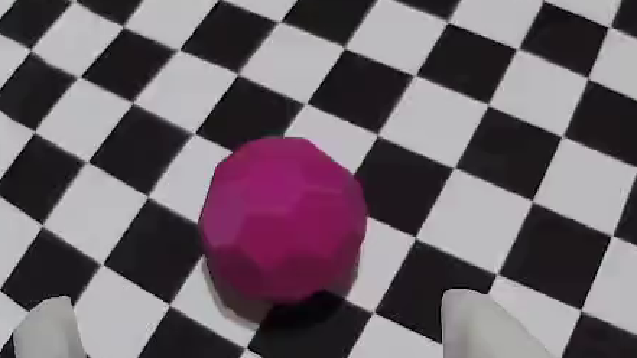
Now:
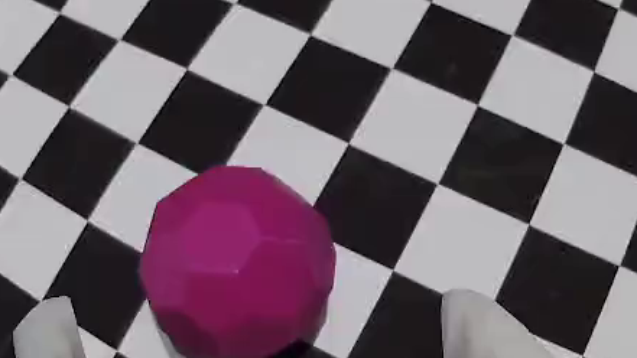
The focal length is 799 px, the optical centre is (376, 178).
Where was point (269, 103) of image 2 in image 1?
[310, 102]
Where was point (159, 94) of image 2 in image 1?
[213, 94]
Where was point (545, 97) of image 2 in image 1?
[546, 99]
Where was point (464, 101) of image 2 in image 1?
[476, 102]
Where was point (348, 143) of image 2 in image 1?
[378, 135]
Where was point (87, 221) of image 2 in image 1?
[148, 197]
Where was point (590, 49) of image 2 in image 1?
[584, 61]
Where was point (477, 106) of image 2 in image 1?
[488, 106]
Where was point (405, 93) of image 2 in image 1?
[426, 95]
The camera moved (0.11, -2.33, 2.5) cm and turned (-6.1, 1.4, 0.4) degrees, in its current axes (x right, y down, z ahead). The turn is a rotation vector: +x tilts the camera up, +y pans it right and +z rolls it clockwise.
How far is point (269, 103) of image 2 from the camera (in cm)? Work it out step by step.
Match in image 1: (310, 102)
Lens distortion: small
Corrected for the turn = (310, 102) rotated by (6.1, -1.4, -0.4) degrees = (288, 15)
Disparity in y = 15 − 103 = -88 px
Pixels from centre = 15 − 178 = -163 px
Depth = (focal length × move down − pixels from centre × move ahead) / disparity = (799 × (-2.33) − (-163) × 2.5) / (-88) = (-1861.67 − (-407.5)) / (-88) = -1454.17 / (-88) = 16.5 cm
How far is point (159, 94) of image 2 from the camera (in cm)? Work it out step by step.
Match in image 1: (213, 94)
Lens distortion: too large to triangulate
Depth ≈ 16.6 cm
